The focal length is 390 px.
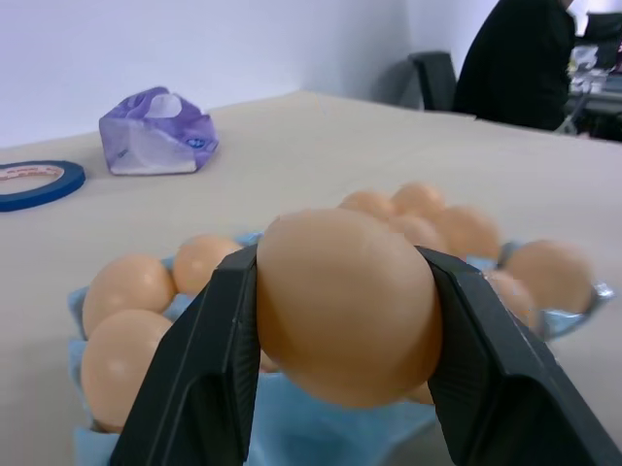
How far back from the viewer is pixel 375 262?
0.077 m

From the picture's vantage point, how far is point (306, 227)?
0.085m

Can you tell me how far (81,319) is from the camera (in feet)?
0.590

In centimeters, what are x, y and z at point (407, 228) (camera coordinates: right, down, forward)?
(5.4, -0.4, 21.3)

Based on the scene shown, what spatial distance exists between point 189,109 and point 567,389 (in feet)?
1.523

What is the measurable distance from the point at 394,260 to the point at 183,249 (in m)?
0.131

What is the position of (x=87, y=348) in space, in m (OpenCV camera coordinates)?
(-0.083, 0.043, 0.142)

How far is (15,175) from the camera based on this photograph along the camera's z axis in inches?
15.52

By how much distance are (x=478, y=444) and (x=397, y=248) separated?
0.039 meters

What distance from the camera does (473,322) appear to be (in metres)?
0.066

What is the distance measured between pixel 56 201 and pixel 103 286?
0.827ft

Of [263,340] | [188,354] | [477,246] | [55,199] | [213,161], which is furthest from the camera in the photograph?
[213,161]

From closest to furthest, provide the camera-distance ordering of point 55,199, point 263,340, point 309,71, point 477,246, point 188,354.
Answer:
point 188,354 → point 263,340 → point 477,246 → point 55,199 → point 309,71

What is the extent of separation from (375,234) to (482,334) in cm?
3.0

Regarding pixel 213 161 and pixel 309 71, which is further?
pixel 309 71

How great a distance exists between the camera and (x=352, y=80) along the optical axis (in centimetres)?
93.3

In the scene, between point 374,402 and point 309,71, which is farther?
point 309,71

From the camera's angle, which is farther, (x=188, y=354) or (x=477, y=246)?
(x=477, y=246)

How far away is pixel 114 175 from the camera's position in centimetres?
42.0

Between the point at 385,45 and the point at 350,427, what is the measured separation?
1.017 metres

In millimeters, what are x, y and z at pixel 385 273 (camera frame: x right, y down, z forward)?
(15, 8, 76)

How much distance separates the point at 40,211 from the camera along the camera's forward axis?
343 mm

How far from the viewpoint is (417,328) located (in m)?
0.074
